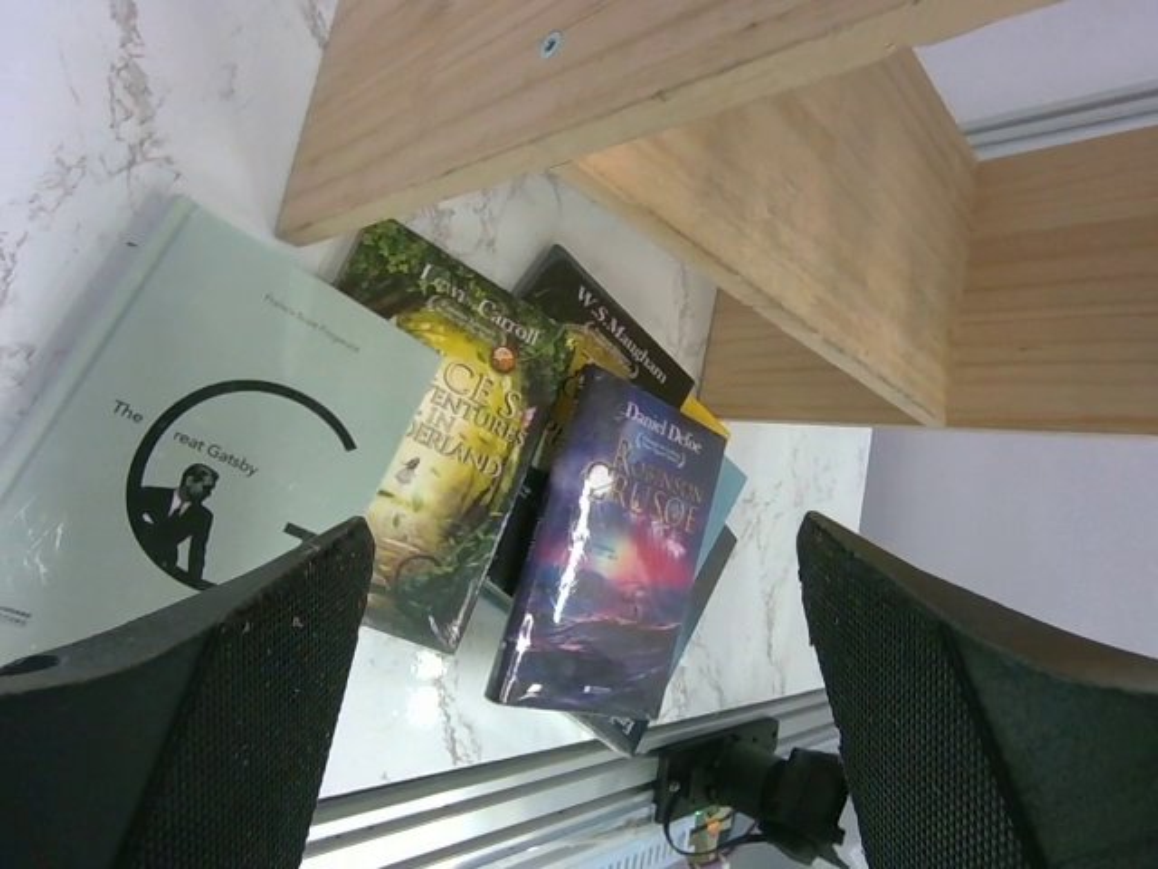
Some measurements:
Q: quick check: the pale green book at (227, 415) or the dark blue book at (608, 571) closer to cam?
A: The pale green book
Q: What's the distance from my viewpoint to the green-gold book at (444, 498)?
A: 419 millimeters
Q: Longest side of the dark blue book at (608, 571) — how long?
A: 214 millimeters
